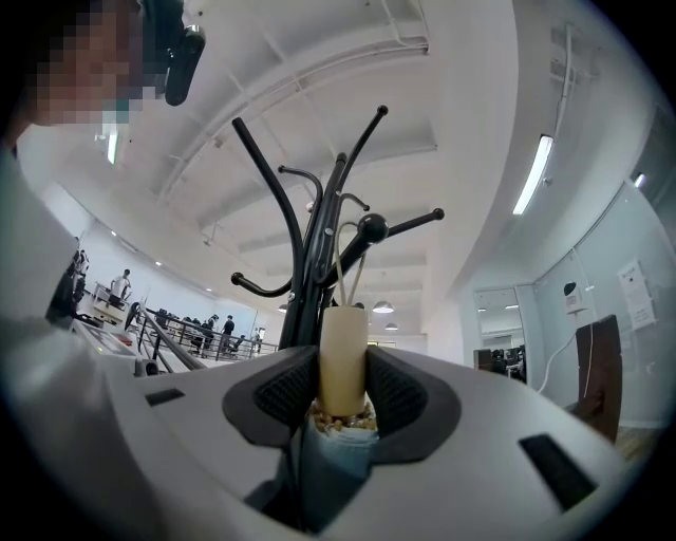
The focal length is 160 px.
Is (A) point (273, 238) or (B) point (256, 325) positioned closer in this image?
(A) point (273, 238)

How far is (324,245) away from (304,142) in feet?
8.029

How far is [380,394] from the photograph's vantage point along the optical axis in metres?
0.080

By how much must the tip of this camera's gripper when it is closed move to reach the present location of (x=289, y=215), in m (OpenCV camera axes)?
(-0.058, -0.122, 0.084)

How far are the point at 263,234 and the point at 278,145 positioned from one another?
2.395 meters

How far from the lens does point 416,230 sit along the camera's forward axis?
2.994m

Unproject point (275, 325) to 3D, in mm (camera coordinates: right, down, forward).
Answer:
(-2593, 2214, 5787)

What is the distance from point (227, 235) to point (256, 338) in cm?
416.0

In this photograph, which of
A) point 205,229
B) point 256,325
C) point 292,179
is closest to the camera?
point 292,179

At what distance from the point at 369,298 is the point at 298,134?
4.501 metres

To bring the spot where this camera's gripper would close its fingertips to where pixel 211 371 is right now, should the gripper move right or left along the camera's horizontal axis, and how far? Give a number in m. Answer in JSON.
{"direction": "left", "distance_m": 0.052}

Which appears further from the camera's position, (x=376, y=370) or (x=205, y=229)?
(x=205, y=229)

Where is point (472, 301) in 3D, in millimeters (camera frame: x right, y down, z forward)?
(2280, 560, 2286)

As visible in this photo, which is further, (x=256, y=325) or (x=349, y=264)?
(x=256, y=325)

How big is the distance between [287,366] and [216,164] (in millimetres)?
3422

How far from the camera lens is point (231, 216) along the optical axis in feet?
10.437

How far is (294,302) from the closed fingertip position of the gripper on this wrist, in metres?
0.082

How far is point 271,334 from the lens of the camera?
18.543ft

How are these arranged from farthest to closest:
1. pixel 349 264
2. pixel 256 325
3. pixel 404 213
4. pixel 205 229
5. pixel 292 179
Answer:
1. pixel 256 325
2. pixel 205 229
3. pixel 404 213
4. pixel 292 179
5. pixel 349 264

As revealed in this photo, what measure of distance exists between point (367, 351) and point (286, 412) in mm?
62

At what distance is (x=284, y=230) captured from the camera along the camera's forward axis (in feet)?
11.969

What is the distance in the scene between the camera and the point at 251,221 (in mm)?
3400

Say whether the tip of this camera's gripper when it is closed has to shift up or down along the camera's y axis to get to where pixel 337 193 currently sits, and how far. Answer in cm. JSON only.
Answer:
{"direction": "up", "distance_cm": 18.6}

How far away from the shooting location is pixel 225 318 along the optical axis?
529.5 centimetres

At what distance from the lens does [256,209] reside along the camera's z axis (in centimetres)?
305.3

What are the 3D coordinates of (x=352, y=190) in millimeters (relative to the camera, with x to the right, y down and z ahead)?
(182, -1322, 2510)

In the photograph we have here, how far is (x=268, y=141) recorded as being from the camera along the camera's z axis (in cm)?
179.9
